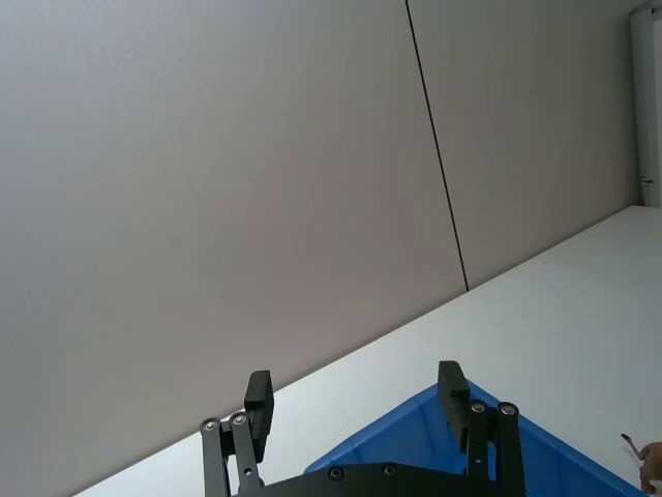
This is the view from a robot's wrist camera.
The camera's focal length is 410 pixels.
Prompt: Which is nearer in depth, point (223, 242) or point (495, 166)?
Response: point (223, 242)

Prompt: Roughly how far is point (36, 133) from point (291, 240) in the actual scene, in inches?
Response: 12.2

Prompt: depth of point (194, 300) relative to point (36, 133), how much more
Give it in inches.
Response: 3.6

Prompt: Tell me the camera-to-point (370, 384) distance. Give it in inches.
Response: 21.1

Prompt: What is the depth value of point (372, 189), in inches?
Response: 23.4

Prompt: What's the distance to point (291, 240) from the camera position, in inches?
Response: 22.0

